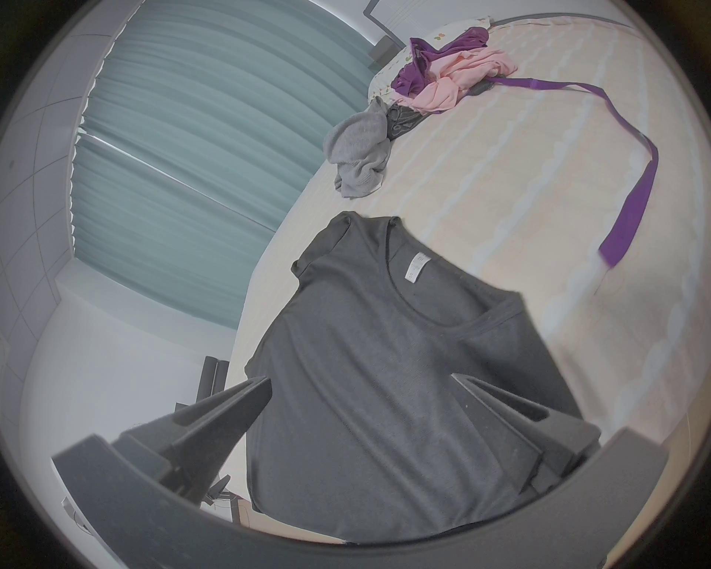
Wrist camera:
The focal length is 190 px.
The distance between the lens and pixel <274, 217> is 1548 mm.
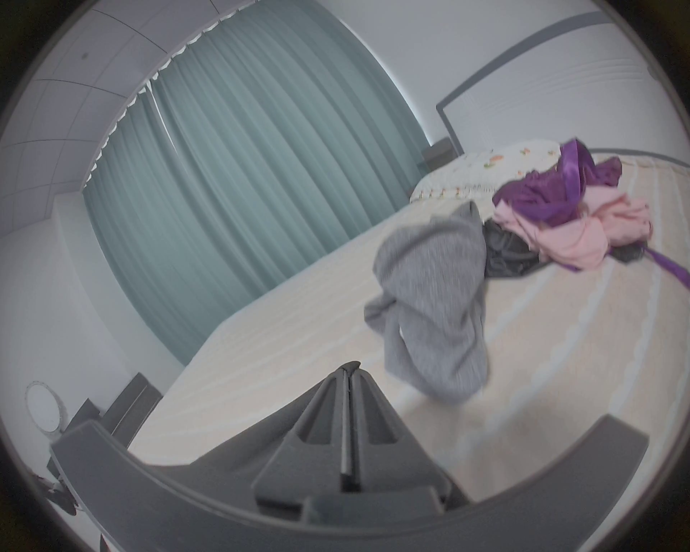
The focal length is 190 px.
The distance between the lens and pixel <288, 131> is 1059 mm.
